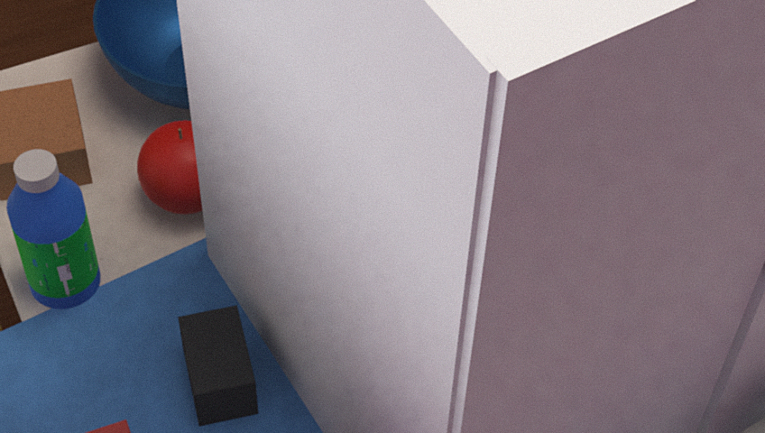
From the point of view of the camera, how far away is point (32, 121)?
1129 mm

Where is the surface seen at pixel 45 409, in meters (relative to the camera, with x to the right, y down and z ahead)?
(-0.247, 0.142, 1.012)

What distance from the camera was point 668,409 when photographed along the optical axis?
90.6 centimetres

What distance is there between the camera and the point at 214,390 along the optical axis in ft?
3.19

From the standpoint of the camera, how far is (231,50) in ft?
2.72

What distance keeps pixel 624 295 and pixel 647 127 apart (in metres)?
0.14

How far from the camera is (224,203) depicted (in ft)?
3.26

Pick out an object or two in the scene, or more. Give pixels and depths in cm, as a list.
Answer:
- bottle (52, 233): 99.6 cm

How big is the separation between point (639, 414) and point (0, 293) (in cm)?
90.9

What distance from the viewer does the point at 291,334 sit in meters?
0.97

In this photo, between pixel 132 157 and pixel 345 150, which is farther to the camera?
pixel 132 157

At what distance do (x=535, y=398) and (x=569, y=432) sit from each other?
0.253ft

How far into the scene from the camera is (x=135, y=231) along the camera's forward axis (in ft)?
3.67

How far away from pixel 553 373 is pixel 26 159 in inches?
16.88

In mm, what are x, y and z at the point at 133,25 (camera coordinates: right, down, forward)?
(-222, -170, 1228)

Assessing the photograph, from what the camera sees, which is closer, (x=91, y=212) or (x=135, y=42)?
(x=91, y=212)

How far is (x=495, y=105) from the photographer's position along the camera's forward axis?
0.56 metres

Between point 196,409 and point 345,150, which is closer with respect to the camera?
point 345,150
